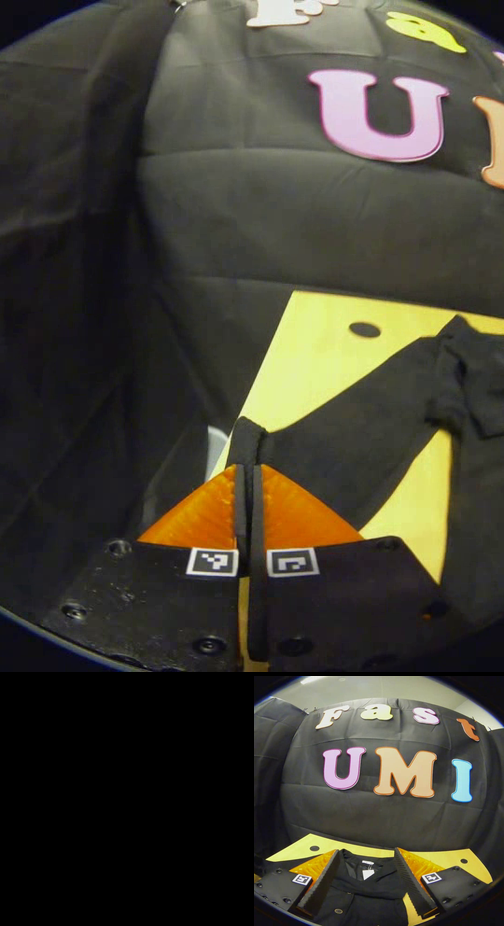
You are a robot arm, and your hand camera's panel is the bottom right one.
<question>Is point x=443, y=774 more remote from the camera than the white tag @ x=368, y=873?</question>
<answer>yes</answer>
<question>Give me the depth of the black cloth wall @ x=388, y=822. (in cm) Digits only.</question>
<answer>64.0</answer>
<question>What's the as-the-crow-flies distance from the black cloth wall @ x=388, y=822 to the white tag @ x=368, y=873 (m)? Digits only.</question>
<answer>0.350</answer>
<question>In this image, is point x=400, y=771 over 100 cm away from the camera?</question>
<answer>no</answer>
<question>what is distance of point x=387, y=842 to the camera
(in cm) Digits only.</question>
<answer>64.8</answer>
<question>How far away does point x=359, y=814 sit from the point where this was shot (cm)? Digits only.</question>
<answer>66.2</answer>
